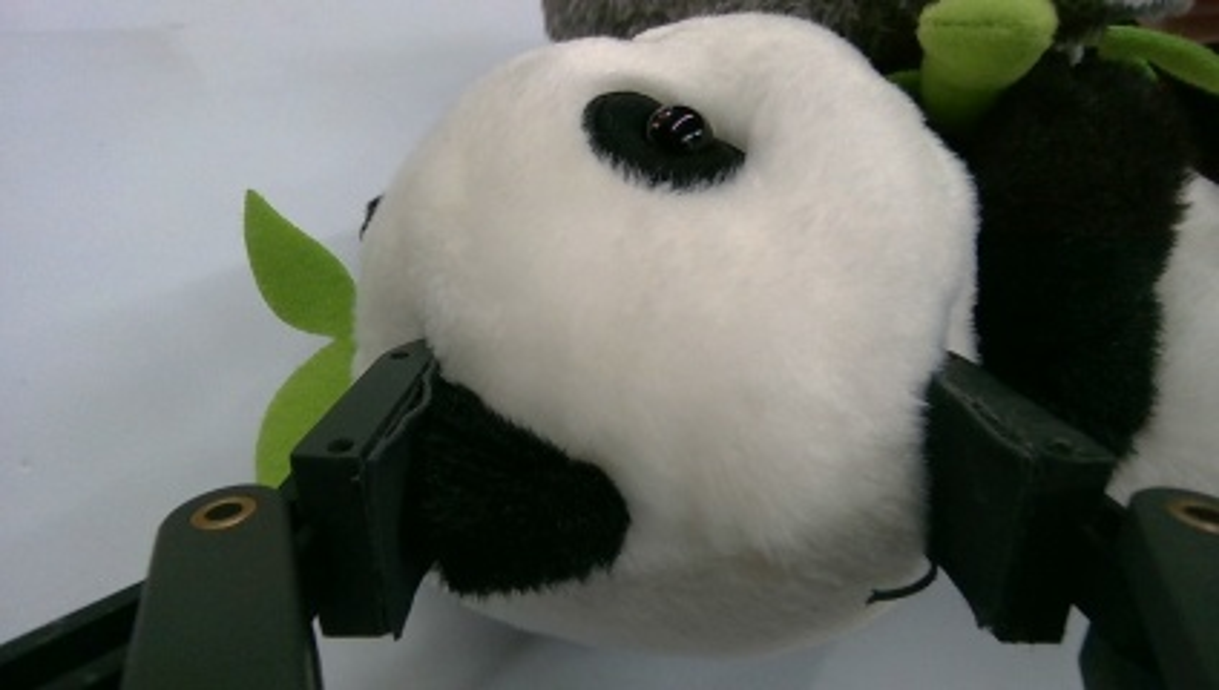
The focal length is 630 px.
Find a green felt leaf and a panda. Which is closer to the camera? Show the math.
Green felt leaf: at (303, 280), depth ≈ 18.0 cm
Panda: at (671, 251), depth ≈ 8.6 cm
Comparison: 8.6 < 18.0
Closer to the camera: panda
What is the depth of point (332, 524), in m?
0.067
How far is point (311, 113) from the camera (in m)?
0.230
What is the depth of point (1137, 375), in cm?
9.2
